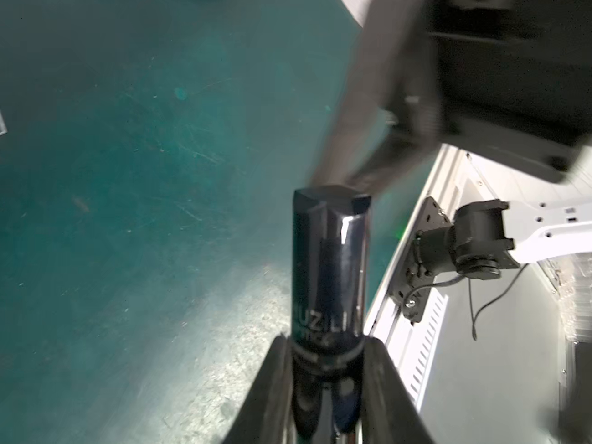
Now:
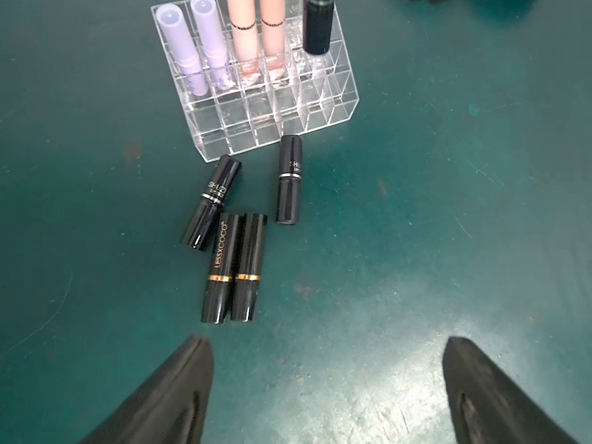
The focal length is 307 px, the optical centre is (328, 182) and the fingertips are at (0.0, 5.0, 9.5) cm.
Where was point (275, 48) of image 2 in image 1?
out of view
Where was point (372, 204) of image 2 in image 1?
[70, 228]
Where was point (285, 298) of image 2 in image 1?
out of view
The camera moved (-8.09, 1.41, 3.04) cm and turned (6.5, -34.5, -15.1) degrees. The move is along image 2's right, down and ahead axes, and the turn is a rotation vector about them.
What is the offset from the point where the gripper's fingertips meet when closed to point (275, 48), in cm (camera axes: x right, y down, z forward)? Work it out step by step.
Same point in image 1: out of view, so can't triangulate
Depth by eye: about 22.0 cm
Right of the camera: about -3.8 cm
Down from the camera: about -9.0 cm
Offset = (right, down, depth) - fingertips = (-3.8, -9.0, 22.0) - (0.0, 5.0, 9.5) = (-3.8, -14.0, 12.5) cm
Between the fingers? no
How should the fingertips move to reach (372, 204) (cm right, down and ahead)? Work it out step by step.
Same point in image 1: (70, 228)
Lens distortion: small
With the camera's turn undone = (70, 228) rotated by (-6.5, 34.5, 15.1) degrees = (289, 217)
Parallax in x = 289 - 372 = -83 px
Pixels from centre = 289 - 328 = -39 px
Depth = (focal length * move right - pixels from centre * move ahead) / parallax = (307 * (-8.09) - (-39) * 3.04) / (-83) = (-2483.63 - (-118.56)) / (-83) = -2365.07 / (-83) = 28.5 cm
Right of the camera = (x - centre x) * depth / focal length = (372 - 328) * 28.5 / 307 = 4.1 cm
Down from the camera = (y - centre y) * depth / focal length = (204 - 182) * 28.5 / 307 = 2.0 cm
Offset = (right, down, depth) - fingertips = (4.1, 2.0, 28.5) - (0.0, 5.0, 9.5) = (4.1, -3.0, 19.0) cm
Between the fingers? no
